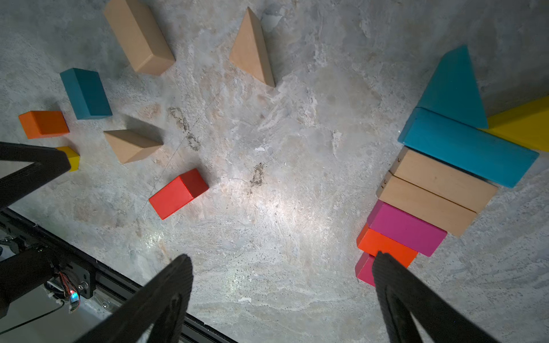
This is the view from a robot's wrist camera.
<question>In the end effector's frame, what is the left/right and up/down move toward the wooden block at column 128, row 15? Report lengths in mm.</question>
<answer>left: 148 and up: 129</answer>
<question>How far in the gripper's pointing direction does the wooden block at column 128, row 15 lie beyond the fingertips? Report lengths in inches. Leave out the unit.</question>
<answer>6.5</answer>
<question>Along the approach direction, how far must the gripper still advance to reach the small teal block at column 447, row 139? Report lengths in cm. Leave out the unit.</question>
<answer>8.8</answer>
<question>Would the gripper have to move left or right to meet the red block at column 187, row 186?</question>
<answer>left</answer>
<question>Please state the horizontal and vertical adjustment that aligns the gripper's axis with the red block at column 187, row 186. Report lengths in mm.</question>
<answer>left: 103 and down: 23</answer>
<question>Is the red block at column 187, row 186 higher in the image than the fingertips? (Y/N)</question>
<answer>Y</answer>
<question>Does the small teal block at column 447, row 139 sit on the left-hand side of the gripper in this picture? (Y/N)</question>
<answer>N</answer>
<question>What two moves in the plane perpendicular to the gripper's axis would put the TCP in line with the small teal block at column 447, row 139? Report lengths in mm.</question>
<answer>right: 134 and up: 38</answer>
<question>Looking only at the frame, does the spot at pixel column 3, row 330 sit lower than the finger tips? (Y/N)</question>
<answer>Y</answer>
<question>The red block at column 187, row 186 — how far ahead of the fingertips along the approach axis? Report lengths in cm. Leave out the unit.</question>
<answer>12.0</answer>
